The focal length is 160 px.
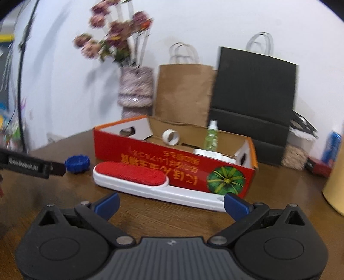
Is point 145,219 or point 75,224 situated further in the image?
point 145,219

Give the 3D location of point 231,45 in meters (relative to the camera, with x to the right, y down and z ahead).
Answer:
(0.210, -0.393, 0.444)

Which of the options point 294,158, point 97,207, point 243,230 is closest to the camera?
point 243,230

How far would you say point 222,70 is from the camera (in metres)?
0.404

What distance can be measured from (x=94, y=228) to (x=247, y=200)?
0.875 feet

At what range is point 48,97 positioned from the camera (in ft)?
2.852

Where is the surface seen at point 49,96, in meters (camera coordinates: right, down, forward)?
(-0.909, -0.441, 0.859)

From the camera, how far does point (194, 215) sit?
0.216 meters

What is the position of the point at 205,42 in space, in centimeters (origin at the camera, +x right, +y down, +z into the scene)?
(12.1, -41.3, 47.2)

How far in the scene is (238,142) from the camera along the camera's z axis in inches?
16.62

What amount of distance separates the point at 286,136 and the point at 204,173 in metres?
0.330

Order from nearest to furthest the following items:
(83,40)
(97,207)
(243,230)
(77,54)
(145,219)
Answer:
(243,230), (97,207), (145,219), (83,40), (77,54)

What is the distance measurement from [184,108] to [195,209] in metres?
0.369

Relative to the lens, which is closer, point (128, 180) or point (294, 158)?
point (128, 180)

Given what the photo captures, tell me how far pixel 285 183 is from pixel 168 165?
297 mm

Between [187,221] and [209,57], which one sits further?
[209,57]

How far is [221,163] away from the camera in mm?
230

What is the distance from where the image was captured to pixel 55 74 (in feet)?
2.551

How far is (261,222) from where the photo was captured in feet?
0.239

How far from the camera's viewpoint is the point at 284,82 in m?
0.341

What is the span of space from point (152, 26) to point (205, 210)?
69.4 cm

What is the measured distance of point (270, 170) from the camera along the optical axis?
39.1 cm

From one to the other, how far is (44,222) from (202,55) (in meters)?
0.619
